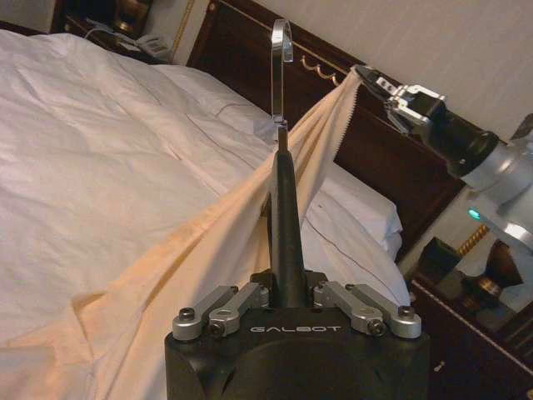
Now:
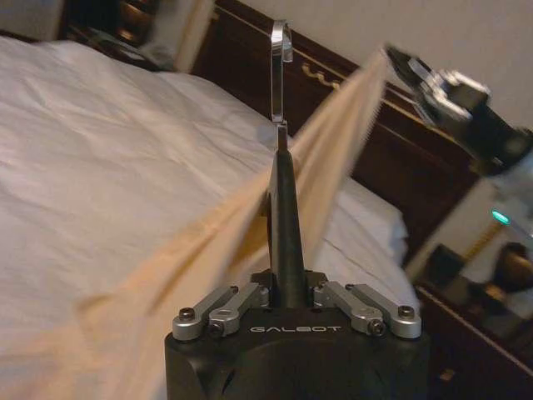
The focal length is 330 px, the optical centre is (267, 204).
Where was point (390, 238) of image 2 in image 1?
[384, 232]
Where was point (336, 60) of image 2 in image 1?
[333, 53]
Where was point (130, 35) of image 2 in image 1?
[127, 26]
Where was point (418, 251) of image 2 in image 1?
[413, 245]
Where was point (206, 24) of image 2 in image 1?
[204, 15]
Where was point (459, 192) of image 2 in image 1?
[455, 187]
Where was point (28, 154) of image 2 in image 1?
[22, 149]
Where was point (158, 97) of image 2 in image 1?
[154, 90]
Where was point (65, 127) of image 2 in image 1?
[60, 121]
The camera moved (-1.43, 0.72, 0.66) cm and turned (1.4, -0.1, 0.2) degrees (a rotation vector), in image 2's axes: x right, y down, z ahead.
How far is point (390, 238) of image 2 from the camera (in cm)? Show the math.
In image 1: (384, 232)
Lens distortion: small
Corrected for the turn = (384, 232) rotated by (-1.4, 0.1, -0.2) degrees = (385, 240)
Disparity in x = 385 - 390 = -5 px, too small to triangulate
Depth ≈ 144.6 cm
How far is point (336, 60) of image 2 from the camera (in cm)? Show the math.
In image 1: (333, 53)
Lens distortion: small
Corrected for the turn = (333, 53) rotated by (-1.4, 0.1, -0.2) degrees = (332, 62)
Disparity in x = 332 - 336 = -4 px, too small to triangulate
Depth ≈ 186.6 cm
